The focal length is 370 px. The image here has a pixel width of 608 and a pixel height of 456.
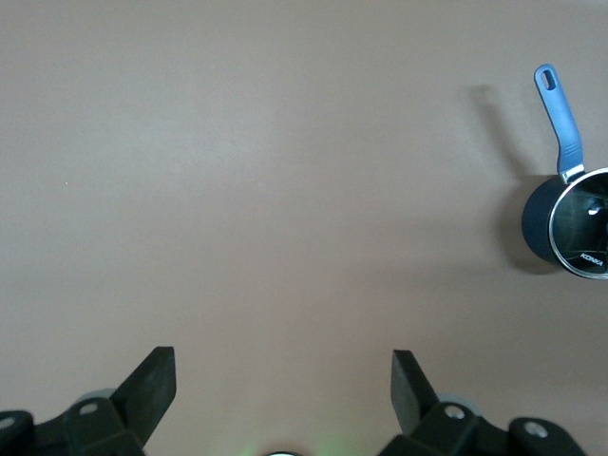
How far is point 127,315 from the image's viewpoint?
0.688 m

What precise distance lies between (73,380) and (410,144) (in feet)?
2.538

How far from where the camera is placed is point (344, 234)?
655mm

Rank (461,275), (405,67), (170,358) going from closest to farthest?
1. (170,358)
2. (405,67)
3. (461,275)

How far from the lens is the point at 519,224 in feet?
2.119

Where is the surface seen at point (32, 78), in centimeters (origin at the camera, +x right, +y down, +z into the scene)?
(-47.5, -26.7, 63.3)

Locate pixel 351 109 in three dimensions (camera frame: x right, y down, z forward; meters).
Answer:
(0.077, -0.208, 0.626)

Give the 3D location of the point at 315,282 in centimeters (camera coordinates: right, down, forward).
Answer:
(1.6, 9.1, 66.9)

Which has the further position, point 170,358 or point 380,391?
point 380,391

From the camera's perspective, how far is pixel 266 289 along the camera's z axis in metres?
0.673

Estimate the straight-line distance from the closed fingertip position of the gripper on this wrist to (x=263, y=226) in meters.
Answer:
0.503

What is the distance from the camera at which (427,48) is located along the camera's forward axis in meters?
0.609

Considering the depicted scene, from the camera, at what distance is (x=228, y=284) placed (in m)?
0.674

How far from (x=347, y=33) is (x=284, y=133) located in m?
0.194

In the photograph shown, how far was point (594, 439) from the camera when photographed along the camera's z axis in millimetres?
690

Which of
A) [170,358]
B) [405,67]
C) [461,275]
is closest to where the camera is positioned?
[170,358]

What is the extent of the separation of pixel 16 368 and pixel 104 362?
0.175 metres

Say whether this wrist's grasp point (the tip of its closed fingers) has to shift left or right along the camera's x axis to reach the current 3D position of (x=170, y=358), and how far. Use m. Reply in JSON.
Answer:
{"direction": "left", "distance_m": 0.045}

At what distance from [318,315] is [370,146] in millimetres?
316

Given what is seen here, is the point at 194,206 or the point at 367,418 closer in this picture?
the point at 194,206

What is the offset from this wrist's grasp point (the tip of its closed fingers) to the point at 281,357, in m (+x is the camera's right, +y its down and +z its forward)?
(-0.037, 0.173, 0.525)

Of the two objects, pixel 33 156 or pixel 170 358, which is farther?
pixel 33 156

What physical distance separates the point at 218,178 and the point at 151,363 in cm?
54.6

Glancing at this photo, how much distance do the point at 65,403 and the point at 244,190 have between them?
0.553m

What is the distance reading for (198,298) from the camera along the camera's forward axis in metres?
0.679

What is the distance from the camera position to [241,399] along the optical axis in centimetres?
70.5

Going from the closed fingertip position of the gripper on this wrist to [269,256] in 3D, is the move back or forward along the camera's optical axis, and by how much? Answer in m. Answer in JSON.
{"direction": "forward", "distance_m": 0.500}
